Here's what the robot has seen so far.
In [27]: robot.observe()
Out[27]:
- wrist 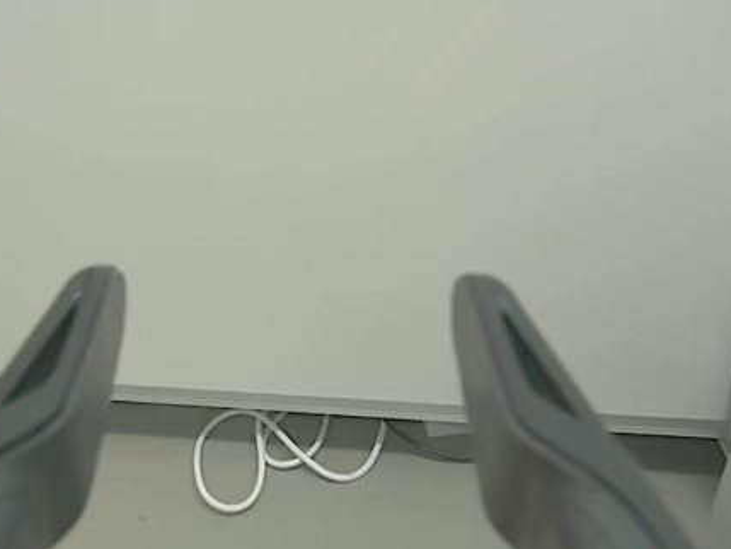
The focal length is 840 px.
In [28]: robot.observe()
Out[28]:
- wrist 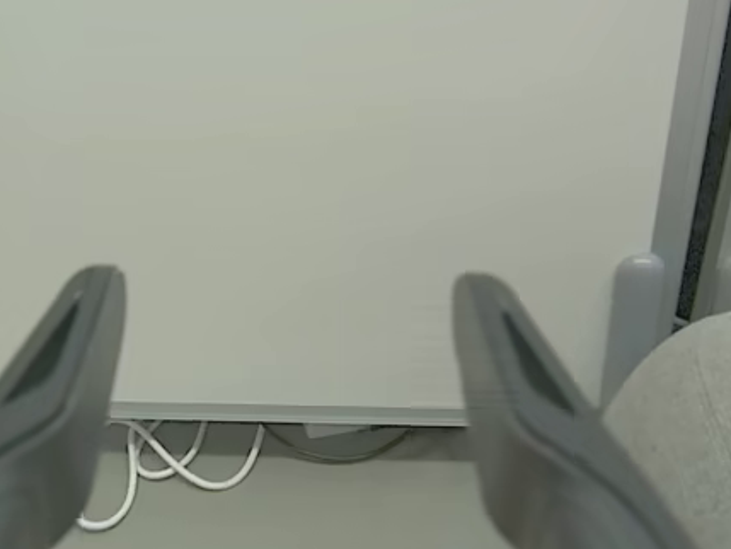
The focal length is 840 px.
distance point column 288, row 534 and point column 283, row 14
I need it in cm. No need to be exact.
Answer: around 46 centimetres
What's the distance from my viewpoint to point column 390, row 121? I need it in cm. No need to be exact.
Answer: around 66 centimetres
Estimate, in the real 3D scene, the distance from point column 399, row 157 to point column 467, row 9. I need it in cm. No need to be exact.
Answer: around 13 centimetres
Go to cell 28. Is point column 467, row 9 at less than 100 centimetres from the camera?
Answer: yes
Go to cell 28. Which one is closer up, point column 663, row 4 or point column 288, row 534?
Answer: point column 663, row 4
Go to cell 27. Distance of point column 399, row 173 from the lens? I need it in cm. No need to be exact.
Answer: around 73 centimetres
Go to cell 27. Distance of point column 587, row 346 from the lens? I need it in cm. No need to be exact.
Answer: around 79 centimetres
